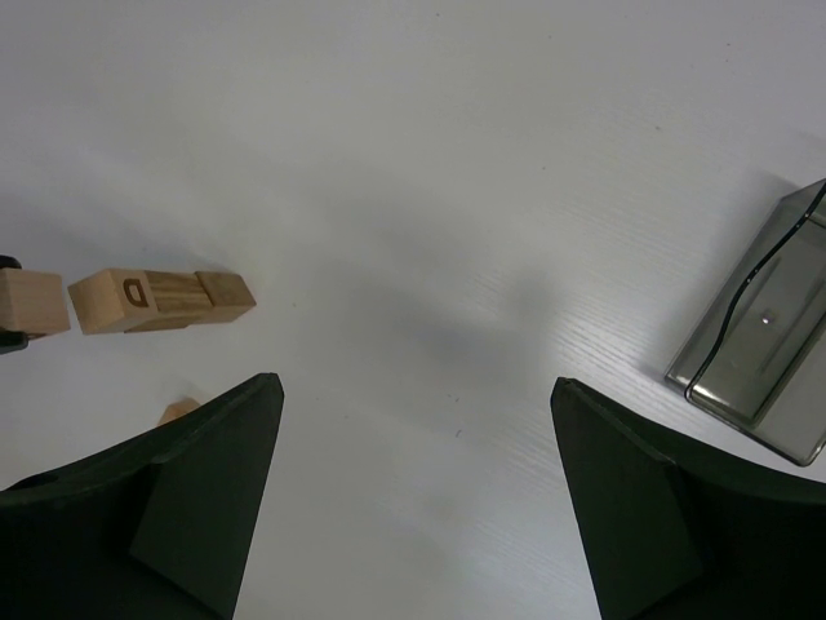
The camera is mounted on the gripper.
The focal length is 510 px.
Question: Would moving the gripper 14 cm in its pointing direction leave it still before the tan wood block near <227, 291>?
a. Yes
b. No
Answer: a.

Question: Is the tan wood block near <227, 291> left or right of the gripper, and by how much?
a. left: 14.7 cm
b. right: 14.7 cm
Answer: a.

